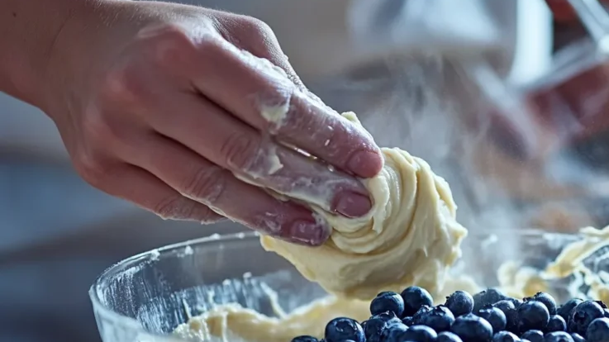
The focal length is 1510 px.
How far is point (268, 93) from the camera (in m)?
0.579
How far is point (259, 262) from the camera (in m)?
0.748
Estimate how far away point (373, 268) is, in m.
0.684
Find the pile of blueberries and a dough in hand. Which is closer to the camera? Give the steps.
Pile of blueberries: at (454, 337), depth ~ 60.5 cm
Dough in hand: at (385, 235), depth ~ 67.1 cm
Comparison: 60.5 < 67.1
Closer to the camera: pile of blueberries
